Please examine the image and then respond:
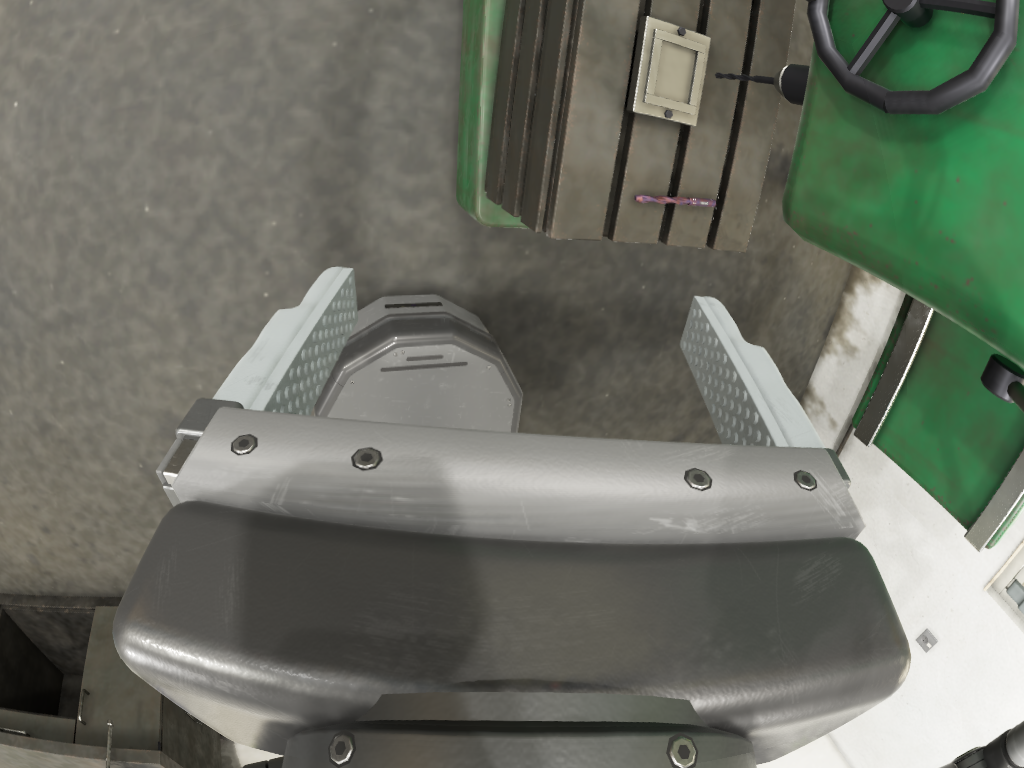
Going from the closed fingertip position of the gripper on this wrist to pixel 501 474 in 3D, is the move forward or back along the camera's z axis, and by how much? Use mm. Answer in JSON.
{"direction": "back", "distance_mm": 90}

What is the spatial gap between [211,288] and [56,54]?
0.739 meters

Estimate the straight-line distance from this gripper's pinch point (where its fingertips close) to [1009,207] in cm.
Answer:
32.6

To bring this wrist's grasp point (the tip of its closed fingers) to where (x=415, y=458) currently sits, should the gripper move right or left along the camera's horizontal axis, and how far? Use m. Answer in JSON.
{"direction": "left", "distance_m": 0.018}

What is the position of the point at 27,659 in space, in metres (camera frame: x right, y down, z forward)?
(-2.143, 1.218, 1.230)

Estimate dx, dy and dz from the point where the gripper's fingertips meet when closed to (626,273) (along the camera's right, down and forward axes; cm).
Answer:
(33.9, -30.5, 129.4)

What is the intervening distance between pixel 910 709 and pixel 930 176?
2.488m

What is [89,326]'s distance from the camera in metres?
0.979

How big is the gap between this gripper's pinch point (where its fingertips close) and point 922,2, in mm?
358

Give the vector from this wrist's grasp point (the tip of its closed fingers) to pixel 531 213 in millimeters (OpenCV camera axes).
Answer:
(26, -237, 582)

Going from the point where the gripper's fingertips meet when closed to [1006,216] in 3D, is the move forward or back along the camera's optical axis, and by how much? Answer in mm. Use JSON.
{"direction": "forward", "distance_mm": 35}

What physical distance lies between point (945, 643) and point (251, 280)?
9.102ft

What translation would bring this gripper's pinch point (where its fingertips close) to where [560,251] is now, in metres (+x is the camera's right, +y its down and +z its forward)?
(0.130, -0.339, 1.185)

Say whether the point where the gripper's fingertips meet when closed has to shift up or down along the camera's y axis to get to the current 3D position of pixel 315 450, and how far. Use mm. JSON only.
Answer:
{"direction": "down", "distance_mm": 36}

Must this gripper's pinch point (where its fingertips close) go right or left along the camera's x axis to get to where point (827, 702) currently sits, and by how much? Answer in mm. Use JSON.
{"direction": "right", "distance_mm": 35}

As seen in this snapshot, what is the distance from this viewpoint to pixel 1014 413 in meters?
0.330

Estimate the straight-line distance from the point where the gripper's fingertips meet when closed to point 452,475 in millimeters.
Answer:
100

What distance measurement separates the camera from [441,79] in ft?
3.290

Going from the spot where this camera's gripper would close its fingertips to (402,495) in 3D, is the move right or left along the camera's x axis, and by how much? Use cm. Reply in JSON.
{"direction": "left", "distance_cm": 1.9}

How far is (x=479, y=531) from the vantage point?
0.212 ft
